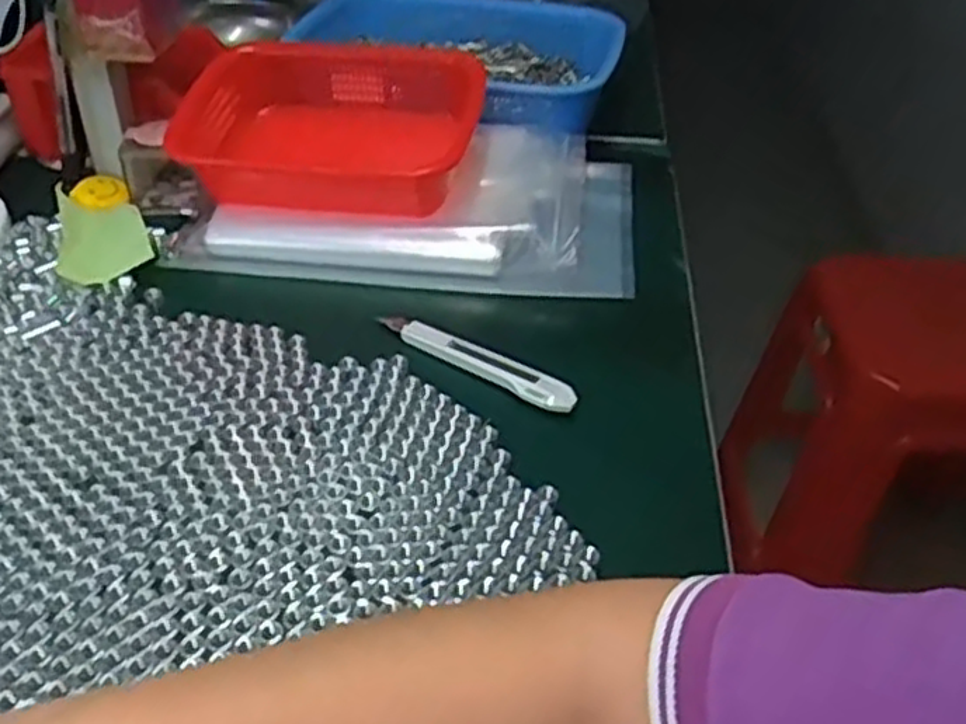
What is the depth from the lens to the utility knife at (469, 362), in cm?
55.9
